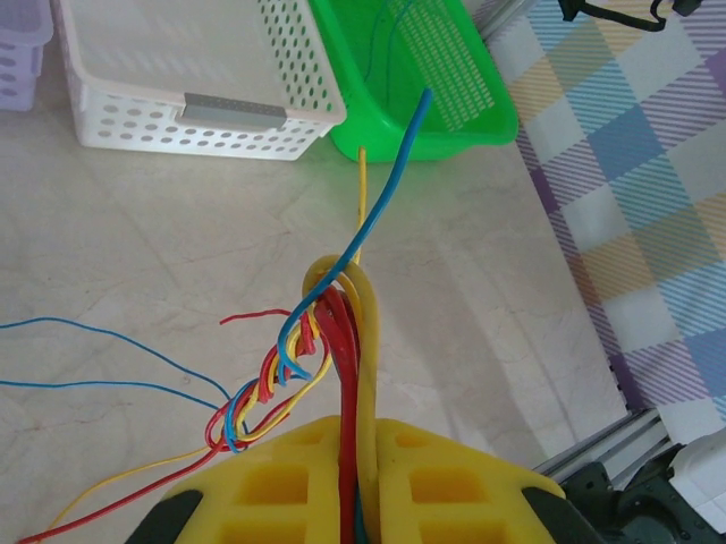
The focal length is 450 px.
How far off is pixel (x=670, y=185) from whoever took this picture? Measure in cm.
65.0 cm
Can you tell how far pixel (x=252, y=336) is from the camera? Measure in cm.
35.5 cm
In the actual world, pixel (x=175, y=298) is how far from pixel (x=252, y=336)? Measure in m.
0.065 m
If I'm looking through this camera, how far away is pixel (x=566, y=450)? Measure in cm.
52.1 cm
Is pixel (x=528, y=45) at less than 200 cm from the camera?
yes
